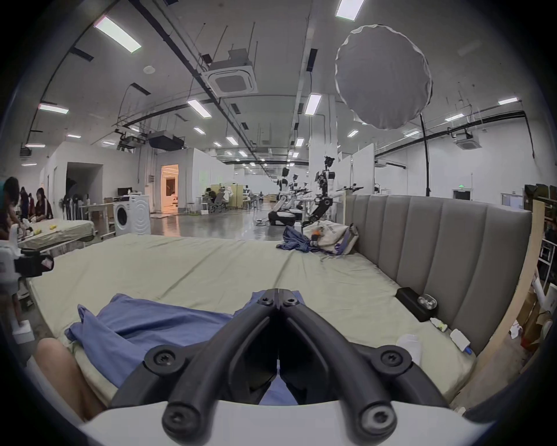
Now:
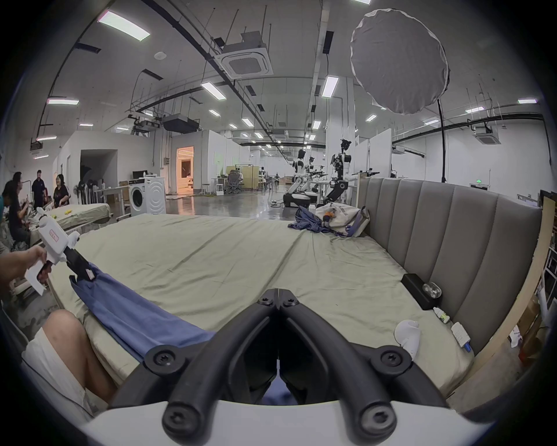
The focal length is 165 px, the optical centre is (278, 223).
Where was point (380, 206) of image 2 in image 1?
[368, 223]
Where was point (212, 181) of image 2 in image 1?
[197, 199]
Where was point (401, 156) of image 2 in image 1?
[383, 169]
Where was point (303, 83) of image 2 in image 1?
[286, 101]
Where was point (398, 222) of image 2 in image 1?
[387, 237]
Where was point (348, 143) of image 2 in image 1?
[332, 160]
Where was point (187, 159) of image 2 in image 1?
[172, 177]
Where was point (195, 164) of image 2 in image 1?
[180, 183]
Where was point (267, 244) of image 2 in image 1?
[256, 267]
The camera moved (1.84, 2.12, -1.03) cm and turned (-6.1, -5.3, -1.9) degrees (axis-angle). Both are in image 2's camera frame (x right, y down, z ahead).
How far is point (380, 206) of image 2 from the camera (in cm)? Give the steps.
Match in image 1: (368, 223)
Lens distortion: too large to triangulate
Depth by eye ~ 75.7 cm
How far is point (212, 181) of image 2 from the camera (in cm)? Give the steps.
Match in image 1: (197, 199)
Lens distortion: too large to triangulate
Depth by eye ~ 693.4 cm
